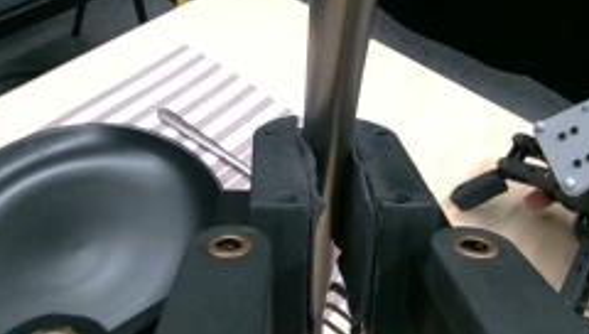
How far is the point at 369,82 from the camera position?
514 millimetres

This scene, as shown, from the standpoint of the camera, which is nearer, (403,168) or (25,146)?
(403,168)

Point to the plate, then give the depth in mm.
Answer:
(62, 222), 376 mm

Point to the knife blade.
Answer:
(349, 15)

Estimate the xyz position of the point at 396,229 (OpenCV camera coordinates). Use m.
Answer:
(0.015, 0.009, 0.079)

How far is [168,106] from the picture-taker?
0.470 metres

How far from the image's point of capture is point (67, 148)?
0.404 meters

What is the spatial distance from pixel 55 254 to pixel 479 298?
1.158 ft

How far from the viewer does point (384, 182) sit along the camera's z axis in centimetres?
8.5

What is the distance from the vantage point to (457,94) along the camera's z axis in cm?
51.3

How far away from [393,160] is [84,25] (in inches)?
64.73

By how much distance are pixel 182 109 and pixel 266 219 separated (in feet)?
1.340

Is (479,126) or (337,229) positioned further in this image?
(479,126)

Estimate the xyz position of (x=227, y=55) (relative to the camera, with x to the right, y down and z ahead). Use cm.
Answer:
(-6.8, -11.2, 52.6)

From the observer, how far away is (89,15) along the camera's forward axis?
5.189ft

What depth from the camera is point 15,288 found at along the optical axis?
0.342m

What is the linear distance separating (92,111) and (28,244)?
0.141 metres

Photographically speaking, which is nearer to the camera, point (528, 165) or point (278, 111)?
point (528, 165)

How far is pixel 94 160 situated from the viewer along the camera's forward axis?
40.6 centimetres
